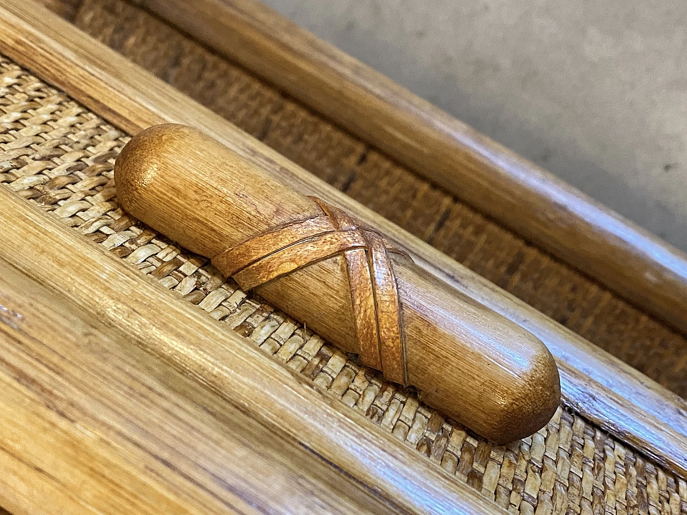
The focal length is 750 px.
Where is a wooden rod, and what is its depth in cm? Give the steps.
Location: (321, 289)
Opposite edges: (125, 148), (551, 412)
Apparent size = √((551 − 125)² + (412 − 148)²) = 501 px
Actual size ≈ 10.5 cm
Depth = focal length × actual size / apparent size = 750 × 10.5 / 501 = 15.7 cm
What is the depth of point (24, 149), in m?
0.170
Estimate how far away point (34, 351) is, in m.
0.131
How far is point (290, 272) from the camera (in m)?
0.156
